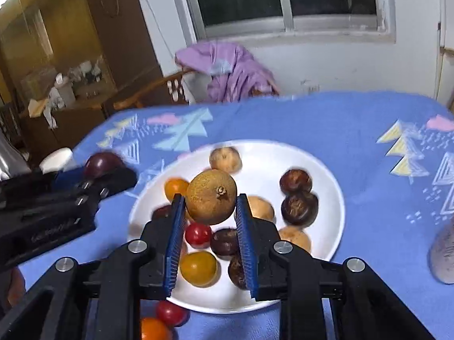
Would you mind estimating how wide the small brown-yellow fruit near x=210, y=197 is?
That'd be about 0.024 m.
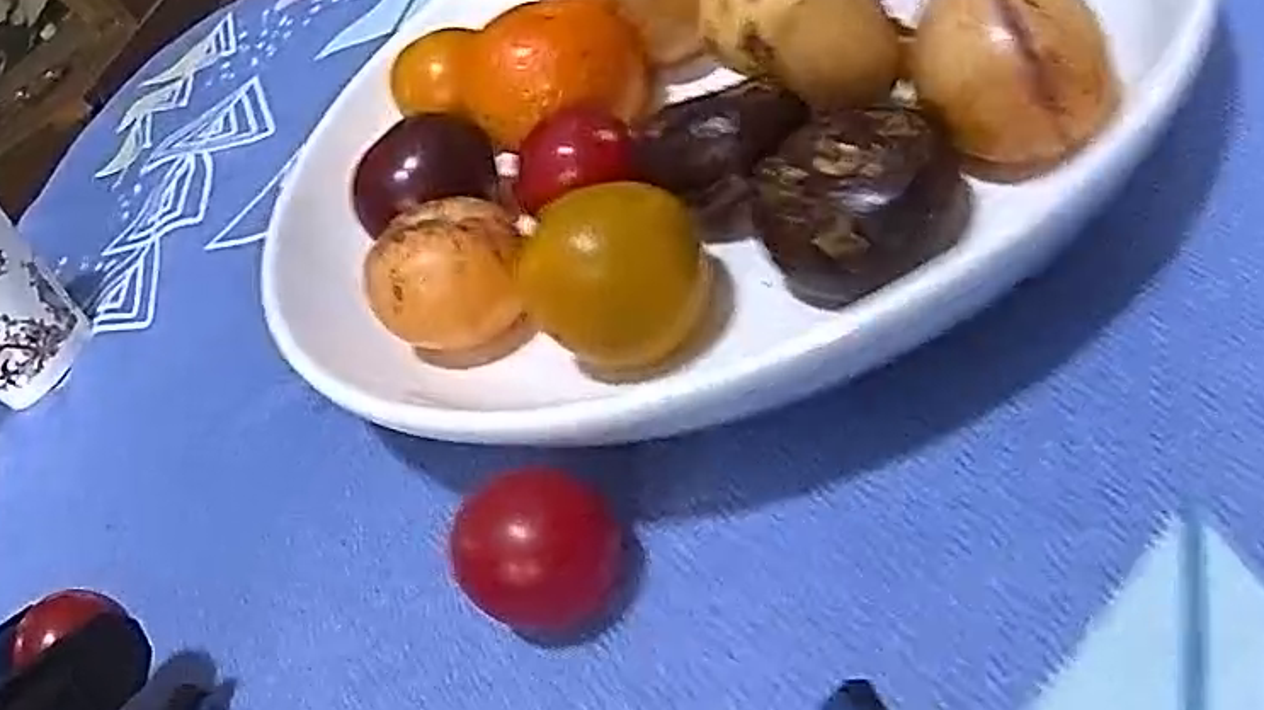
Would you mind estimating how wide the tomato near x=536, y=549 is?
That'd be about 0.031 m.
